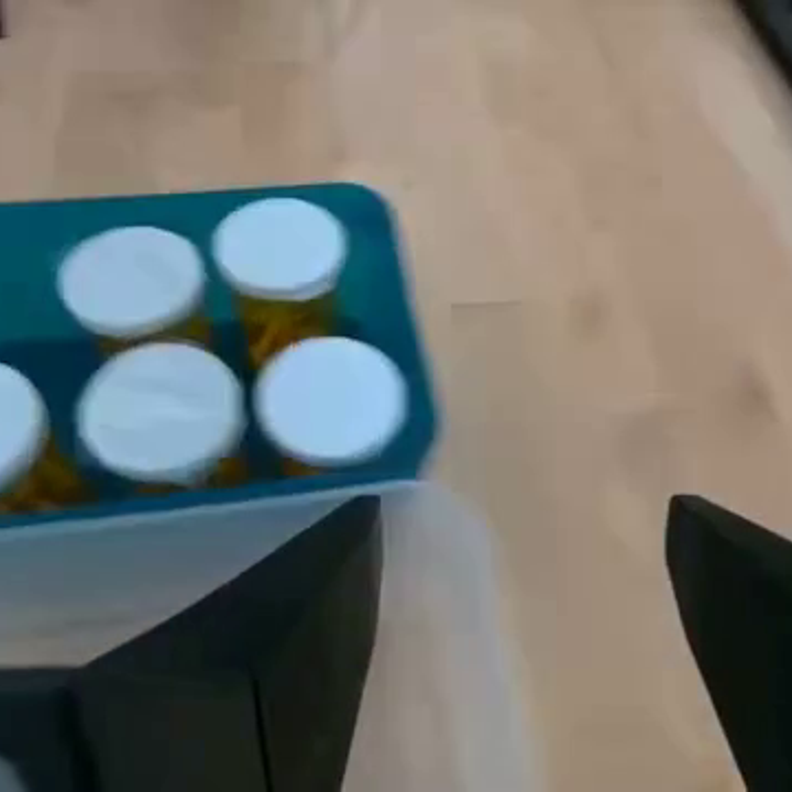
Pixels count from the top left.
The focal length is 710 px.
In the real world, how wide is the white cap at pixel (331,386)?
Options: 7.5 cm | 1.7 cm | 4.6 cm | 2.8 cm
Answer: 4.6 cm
